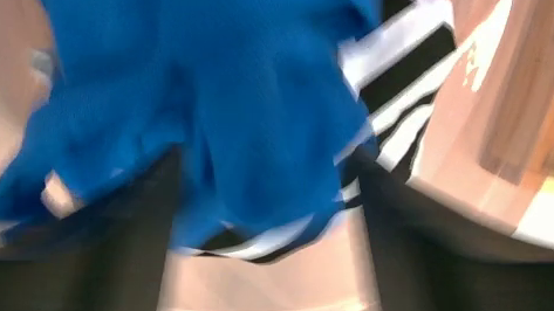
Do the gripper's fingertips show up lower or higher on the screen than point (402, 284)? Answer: higher
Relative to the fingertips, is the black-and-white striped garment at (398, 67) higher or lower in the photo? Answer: higher
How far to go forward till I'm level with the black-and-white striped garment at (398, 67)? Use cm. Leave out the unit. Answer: 9.1
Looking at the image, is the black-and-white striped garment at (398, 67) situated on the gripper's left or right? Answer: right
